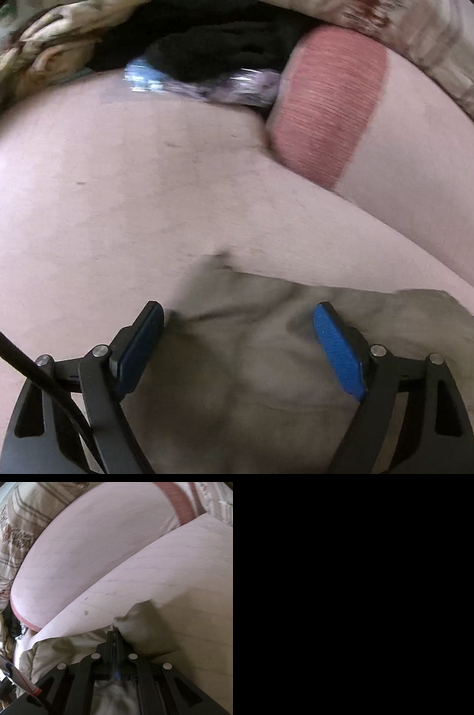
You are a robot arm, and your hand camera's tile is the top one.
Q: Estimate the camera's range to the bed at (94, 201). Measure in m. No need to be exact.
A: 0.17
Q: Looking at this photo, what's the depth of the spot at (166, 187)? Measure in m. No need to be exact.
A: 0.19
Q: Distance of the spot at (264, 107) from camera < 0.5 meters? Write 1 for yes and 0 for no.
A: 1
